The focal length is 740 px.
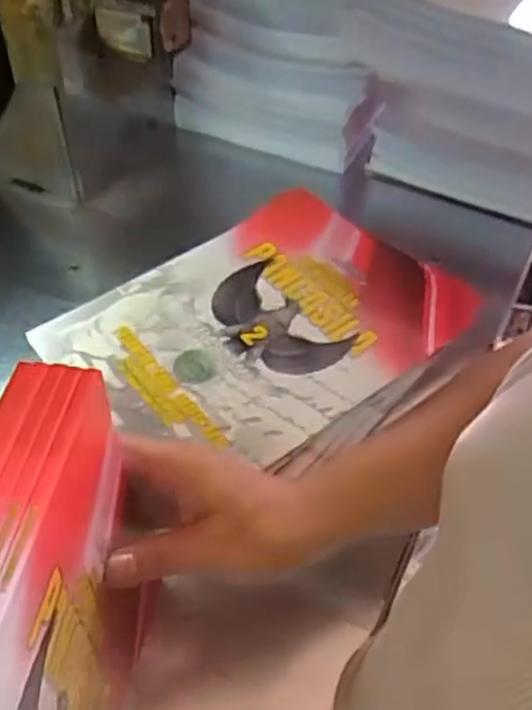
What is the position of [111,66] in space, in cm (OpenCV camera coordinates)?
(-15.1, -28.2, 70.9)

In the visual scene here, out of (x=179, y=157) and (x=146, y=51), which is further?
(x=179, y=157)

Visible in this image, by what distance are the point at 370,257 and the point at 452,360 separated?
4.58 inches

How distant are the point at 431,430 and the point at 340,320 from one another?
17.2 cm

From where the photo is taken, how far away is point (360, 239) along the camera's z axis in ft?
2.154

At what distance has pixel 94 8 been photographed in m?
0.645

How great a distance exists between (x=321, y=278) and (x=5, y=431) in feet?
1.190

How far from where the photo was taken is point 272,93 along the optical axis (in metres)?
0.740

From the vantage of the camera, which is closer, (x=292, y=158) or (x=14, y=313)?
(x=14, y=313)

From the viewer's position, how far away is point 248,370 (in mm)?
570

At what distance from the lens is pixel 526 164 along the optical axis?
26.50 inches

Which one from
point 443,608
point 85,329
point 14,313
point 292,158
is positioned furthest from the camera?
point 292,158

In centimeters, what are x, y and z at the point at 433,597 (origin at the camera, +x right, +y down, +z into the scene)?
(7.0, 10.0, 31.1)

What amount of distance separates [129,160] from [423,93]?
1.100 feet

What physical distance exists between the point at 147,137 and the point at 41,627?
633 mm

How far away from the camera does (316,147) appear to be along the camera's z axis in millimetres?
760

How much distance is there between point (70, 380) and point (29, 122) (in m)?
0.480

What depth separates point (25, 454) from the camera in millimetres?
307

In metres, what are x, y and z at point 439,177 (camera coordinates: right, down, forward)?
(0.169, -0.174, 0.716)

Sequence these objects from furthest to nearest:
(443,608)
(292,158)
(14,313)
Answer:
(292,158)
(14,313)
(443,608)

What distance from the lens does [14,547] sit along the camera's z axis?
0.278 m

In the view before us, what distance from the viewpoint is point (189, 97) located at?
78.1 centimetres

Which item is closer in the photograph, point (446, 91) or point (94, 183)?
point (446, 91)
